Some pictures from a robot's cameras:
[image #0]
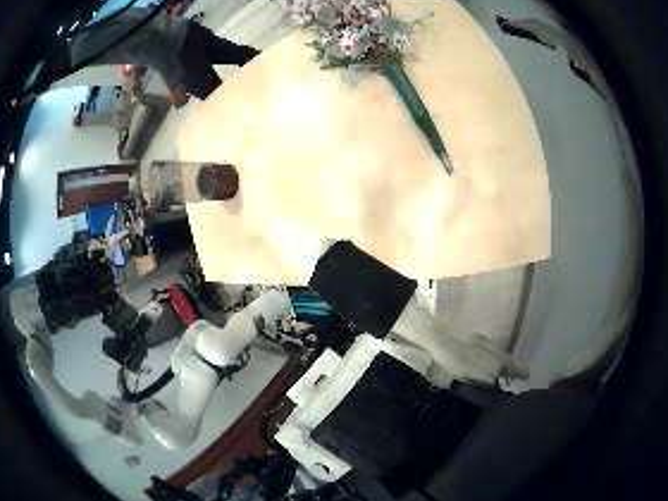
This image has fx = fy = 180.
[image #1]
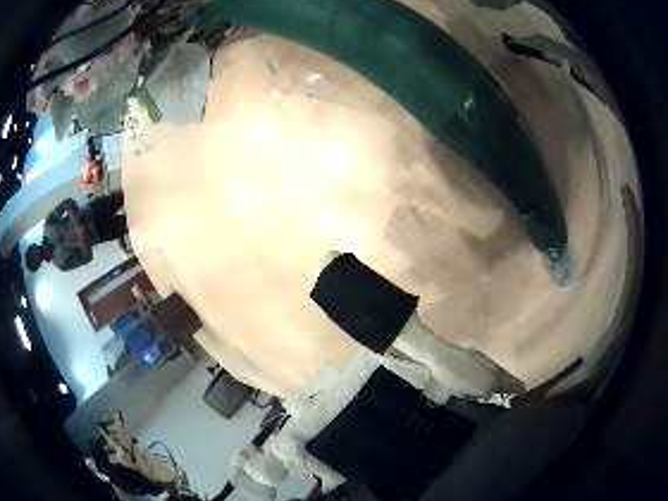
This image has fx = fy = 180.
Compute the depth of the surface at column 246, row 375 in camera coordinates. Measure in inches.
About 18.0 inches
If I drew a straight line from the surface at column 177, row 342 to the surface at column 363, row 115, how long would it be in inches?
About 20.3 inches
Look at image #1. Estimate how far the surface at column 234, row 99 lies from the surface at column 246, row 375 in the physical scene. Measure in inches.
About 25.7 inches
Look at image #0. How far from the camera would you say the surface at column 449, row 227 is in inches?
About 13.7 inches
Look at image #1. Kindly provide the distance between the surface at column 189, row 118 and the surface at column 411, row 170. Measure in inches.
About 6.4 inches
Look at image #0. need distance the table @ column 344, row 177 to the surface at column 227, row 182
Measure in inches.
About 13.7 inches
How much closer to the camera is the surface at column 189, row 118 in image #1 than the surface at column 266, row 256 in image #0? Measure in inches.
17.6 inches
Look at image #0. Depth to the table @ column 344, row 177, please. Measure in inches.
About 15.3 inches
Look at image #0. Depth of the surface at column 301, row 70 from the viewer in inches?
About 12.8 inches
